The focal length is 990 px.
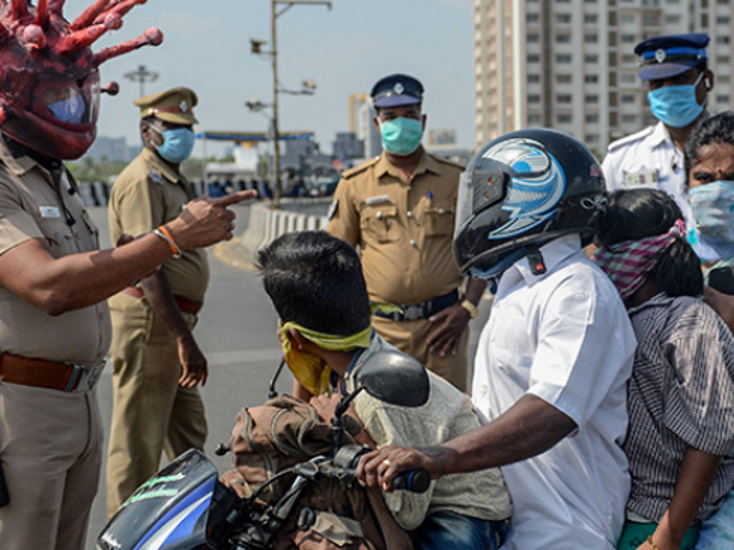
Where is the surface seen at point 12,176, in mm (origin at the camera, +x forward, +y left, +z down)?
(2805, 993, -276)

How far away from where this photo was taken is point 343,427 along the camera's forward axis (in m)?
1.99

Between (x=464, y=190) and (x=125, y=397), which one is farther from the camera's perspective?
(x=125, y=397)

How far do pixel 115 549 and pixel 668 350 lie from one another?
123cm

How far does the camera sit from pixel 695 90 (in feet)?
13.8

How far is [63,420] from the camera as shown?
2.91 metres

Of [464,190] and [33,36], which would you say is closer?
[464,190]

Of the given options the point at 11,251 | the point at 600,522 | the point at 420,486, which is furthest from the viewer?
the point at 11,251

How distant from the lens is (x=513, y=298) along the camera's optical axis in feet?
7.24

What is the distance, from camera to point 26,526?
9.24ft

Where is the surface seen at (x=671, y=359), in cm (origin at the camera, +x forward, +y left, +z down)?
(216, -67, 19)

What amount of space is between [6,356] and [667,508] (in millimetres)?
1793

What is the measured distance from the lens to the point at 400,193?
494 cm

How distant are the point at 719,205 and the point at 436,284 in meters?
2.31

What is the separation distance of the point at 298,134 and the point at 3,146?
70568 mm

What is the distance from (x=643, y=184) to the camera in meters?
4.27

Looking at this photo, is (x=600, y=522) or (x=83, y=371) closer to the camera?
(x=600, y=522)

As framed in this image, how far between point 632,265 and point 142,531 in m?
1.21

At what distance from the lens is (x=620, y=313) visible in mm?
2111

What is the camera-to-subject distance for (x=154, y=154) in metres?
5.06

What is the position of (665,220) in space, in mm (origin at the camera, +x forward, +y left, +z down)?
(2260, -683, -126)

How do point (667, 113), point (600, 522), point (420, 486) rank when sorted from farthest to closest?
1. point (667, 113)
2. point (600, 522)
3. point (420, 486)

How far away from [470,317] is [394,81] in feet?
4.17
